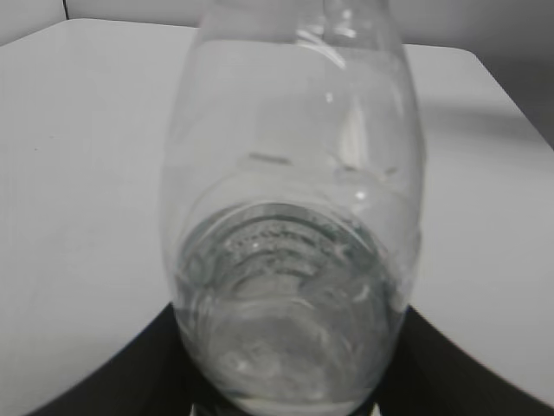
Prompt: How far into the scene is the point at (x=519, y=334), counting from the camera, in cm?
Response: Its depth is about 20.3 cm.

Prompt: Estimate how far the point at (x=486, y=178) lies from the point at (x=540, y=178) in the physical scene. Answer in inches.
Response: Roughly 2.0 in.

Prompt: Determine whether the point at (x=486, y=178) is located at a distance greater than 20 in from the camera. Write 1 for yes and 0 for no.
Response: 0

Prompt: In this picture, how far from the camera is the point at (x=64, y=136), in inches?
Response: 11.7 in or so.

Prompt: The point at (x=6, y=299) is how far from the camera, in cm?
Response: About 18.7 cm from the camera.

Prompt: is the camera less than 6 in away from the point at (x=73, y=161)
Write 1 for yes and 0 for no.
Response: 0

